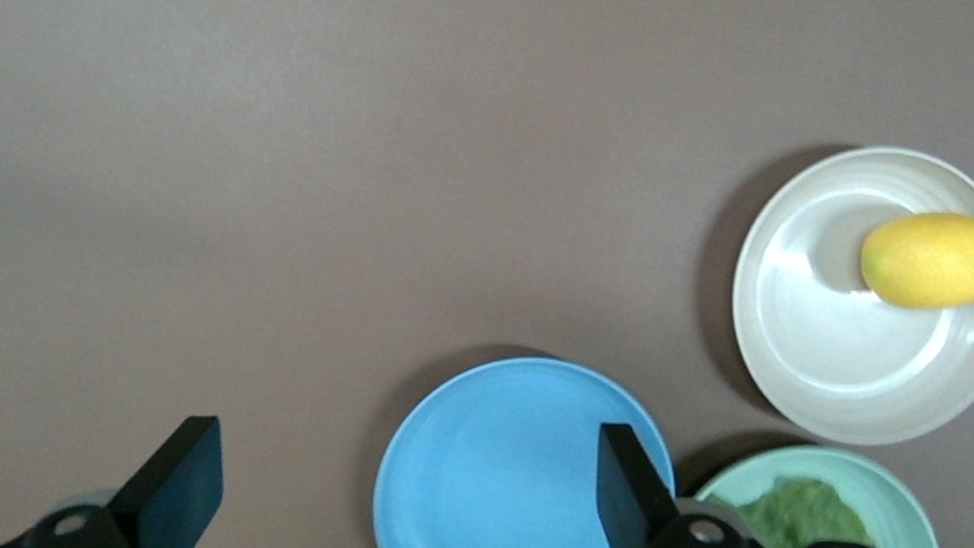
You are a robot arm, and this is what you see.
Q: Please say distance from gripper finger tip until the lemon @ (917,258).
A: 375 millimeters
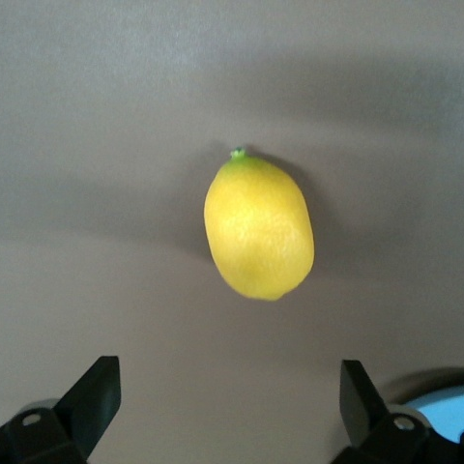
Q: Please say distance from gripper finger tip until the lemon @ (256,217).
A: 83 millimeters
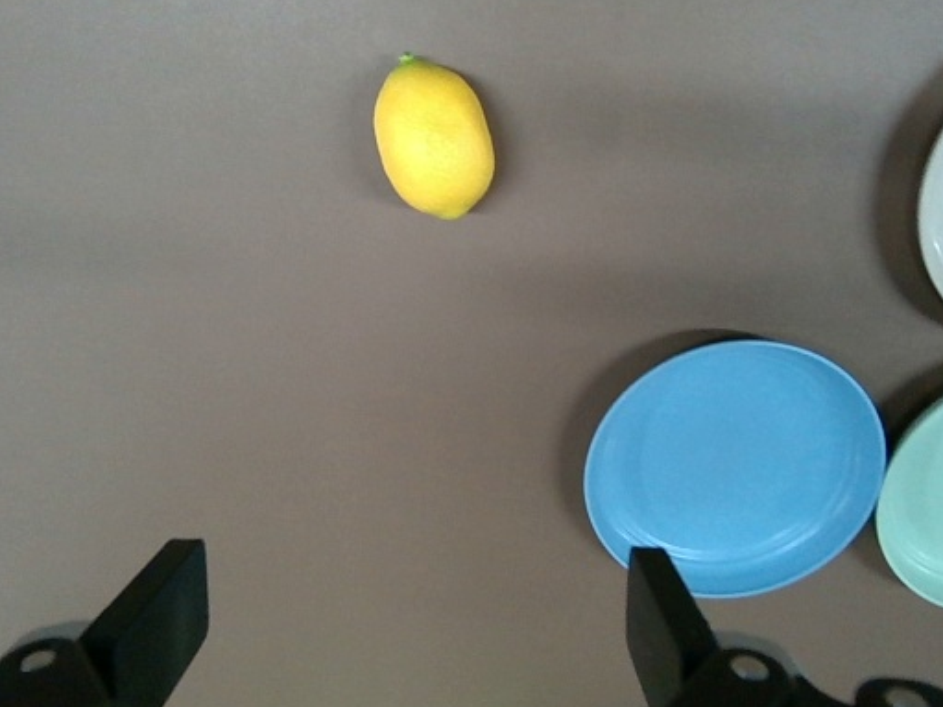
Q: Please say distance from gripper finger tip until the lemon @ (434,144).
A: 263 millimeters
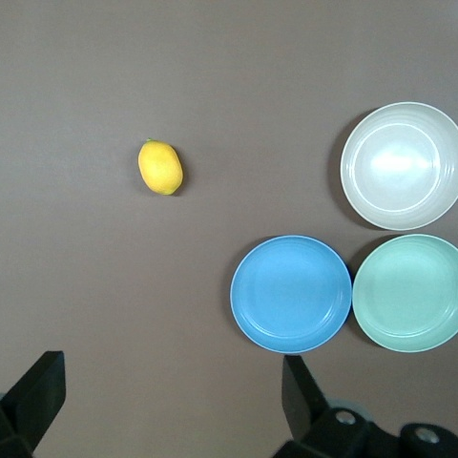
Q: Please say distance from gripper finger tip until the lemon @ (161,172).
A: 418 millimeters
